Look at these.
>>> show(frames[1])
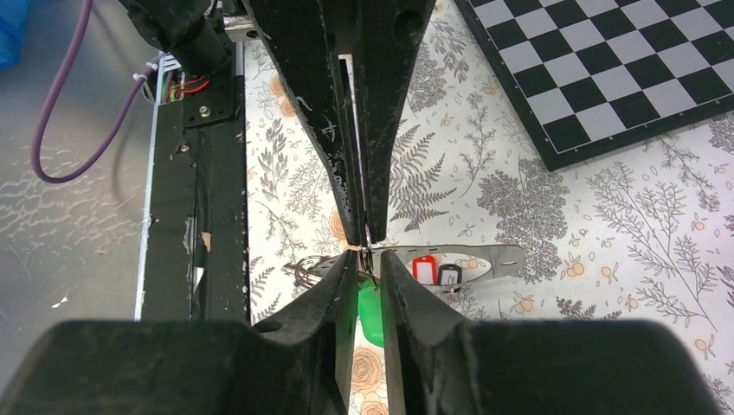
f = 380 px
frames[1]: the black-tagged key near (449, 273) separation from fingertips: 22.3 cm
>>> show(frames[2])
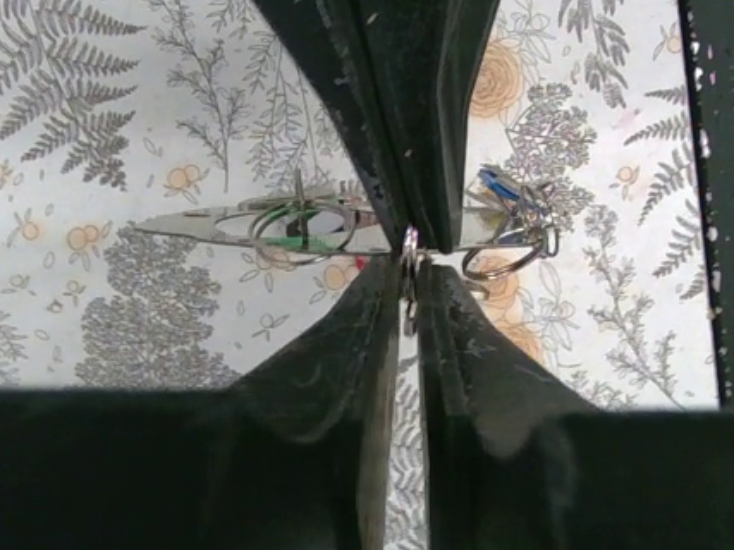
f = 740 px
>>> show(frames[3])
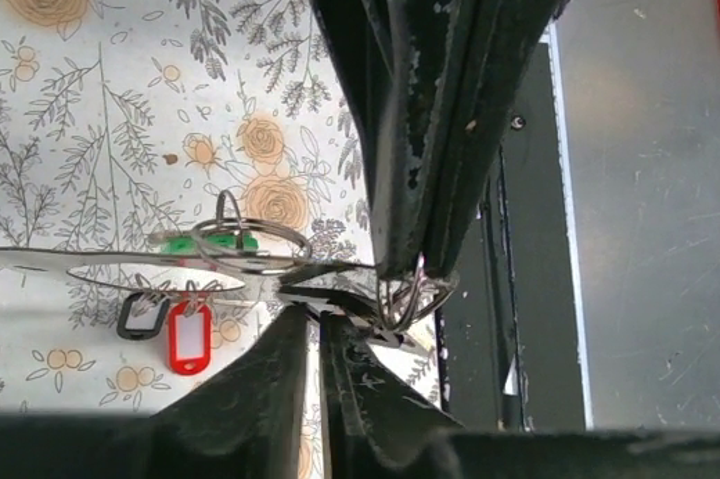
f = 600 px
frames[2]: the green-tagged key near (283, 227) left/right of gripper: Left
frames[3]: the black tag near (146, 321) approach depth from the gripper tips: 9.3 cm
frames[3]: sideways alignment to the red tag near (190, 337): 6.8 cm to the left
